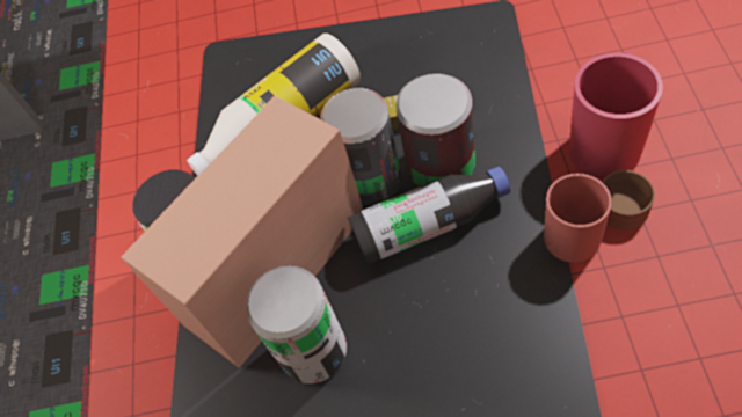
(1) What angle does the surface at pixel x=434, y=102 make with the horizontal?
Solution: 0 degrees
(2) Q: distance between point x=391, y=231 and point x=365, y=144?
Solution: 8.9cm
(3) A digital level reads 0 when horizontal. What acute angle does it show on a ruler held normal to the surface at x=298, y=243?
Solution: 0 degrees
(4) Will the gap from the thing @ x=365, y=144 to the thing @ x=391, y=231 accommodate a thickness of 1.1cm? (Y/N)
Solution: Y
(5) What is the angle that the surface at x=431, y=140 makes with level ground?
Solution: 90 degrees
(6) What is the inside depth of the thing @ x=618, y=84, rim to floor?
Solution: 10.2cm
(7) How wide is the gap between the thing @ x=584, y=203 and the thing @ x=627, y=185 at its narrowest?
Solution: 0.9cm
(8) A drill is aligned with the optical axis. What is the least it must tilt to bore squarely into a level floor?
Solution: 32 degrees
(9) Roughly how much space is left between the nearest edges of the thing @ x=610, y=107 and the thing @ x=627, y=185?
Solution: 0.9cm
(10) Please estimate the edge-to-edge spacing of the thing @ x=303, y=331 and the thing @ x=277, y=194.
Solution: 1.7cm
